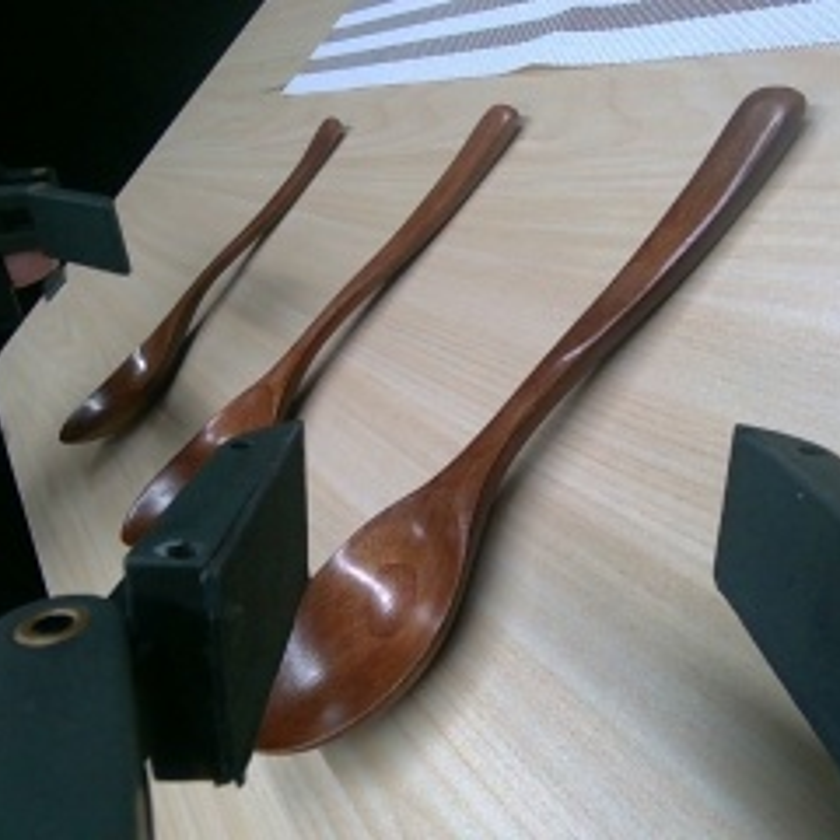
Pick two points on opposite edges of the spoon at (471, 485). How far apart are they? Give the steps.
Physical span ≈ 17.6 cm
Endpoints: (274, 749), (770, 88)
Span in the image = √((770 − 274)² + (749 − 88)²) = 826 px
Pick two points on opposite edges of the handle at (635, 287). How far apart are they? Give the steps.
Physical span ≈ 11.1 cm
Endpoints: (471, 492), (794, 92)
Span in the image = √((794 − 471)² + (492 − 92)²) = 514 px
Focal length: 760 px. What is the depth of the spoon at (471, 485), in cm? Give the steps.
Distance = focal length × physical span ÷ span in the image = 760 × 17.6 ÷ 826 = 16.2 cm
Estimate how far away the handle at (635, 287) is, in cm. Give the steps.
Distance = focal length × physical span ÷ span in the image = 760 × 11.1 ÷ 514 = 16.4 cm
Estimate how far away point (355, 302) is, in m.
0.247
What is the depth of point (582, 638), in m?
0.139
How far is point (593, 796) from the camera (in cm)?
12.3
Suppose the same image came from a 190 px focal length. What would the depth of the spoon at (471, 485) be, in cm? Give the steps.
Distance = focal length × physical span ÷ span in the image = 190 × 17.6 ÷ 826 = 4.0 cm
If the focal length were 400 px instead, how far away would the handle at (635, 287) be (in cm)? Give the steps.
Distance = focal length × physical span ÷ span in the image = 400 × 11.1 ÷ 514 = 8.6 cm
